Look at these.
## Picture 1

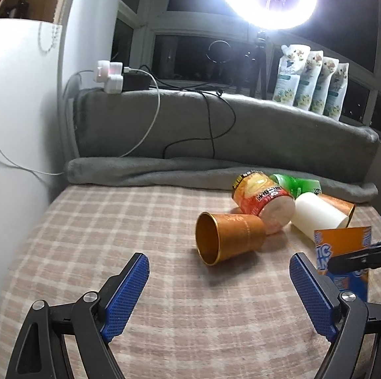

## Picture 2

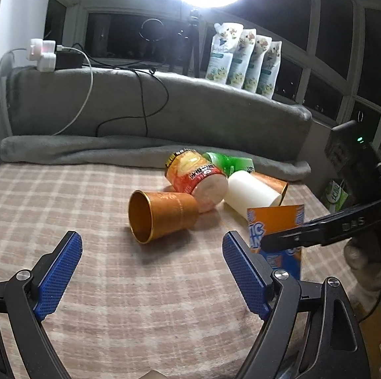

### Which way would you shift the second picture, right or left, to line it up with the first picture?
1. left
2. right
2

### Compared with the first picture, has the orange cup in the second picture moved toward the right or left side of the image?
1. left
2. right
1

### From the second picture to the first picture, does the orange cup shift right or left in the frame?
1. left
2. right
2

